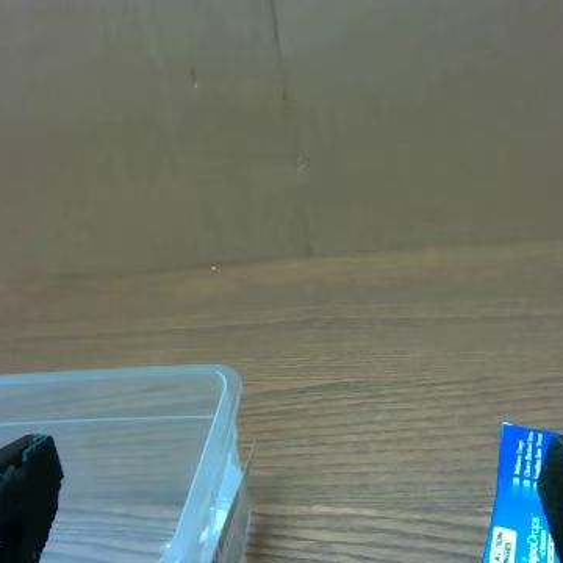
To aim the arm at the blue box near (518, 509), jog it 11.2 centimetres right and 13.8 centimetres down.
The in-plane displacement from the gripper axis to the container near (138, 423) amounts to 9.4 centimetres left and 13.4 centimetres down.
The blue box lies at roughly 25.2 centimetres from the camera.
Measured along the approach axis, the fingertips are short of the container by 16.9 centimetres.
